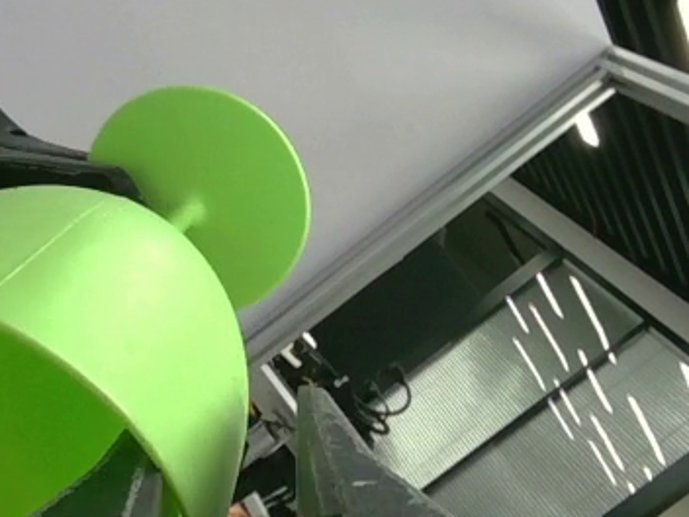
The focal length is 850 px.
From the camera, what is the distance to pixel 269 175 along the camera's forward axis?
0.821 ft

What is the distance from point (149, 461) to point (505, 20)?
0.81 metres

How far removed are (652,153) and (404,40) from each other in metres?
3.16

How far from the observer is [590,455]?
169.22 inches

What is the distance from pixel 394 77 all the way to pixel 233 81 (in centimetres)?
16.2

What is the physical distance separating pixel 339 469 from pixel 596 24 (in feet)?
2.88

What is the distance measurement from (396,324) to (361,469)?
1004mm

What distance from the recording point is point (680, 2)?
2760 mm

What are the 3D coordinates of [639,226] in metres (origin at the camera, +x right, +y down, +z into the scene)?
(1.410, -0.153, 4.271)

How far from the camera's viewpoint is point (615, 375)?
4.49 meters

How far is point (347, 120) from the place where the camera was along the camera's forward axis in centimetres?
84.3

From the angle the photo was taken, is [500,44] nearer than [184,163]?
No

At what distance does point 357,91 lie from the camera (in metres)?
0.83

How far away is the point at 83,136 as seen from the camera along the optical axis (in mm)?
743

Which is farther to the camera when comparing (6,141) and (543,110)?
(543,110)

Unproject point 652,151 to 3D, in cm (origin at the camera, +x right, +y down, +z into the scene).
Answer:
(128.2, -44.6, 372.3)

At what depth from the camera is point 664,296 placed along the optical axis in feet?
14.53

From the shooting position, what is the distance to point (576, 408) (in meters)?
4.48

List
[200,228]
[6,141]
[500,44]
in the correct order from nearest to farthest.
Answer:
[200,228] → [6,141] → [500,44]

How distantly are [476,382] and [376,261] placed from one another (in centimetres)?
399.3

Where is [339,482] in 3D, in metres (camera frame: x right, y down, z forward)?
(-0.001, 0.025, 0.096)

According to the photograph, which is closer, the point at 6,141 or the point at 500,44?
the point at 6,141

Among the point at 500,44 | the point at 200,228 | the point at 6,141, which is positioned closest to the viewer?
the point at 200,228
